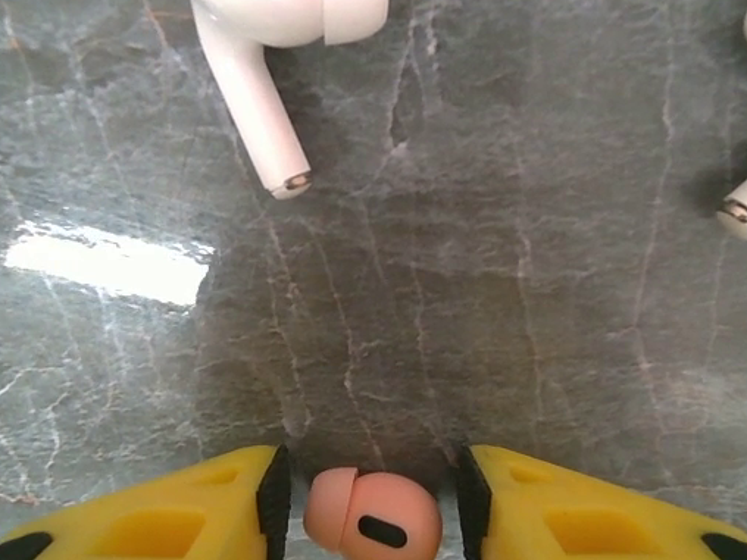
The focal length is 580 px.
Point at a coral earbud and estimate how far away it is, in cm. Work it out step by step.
Pixel: (374, 518)
Edges: (329, 550), (435, 502)
Size in the image = √((435 − 329)² + (550 − 502)²) = 116 px
Physical size ≈ 1.7 cm
Distance = focal length × physical size / size in the image = 580 × 1.7 / 116 = 8.5 cm
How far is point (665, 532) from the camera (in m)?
0.063
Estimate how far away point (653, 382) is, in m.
0.085
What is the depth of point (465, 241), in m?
0.079
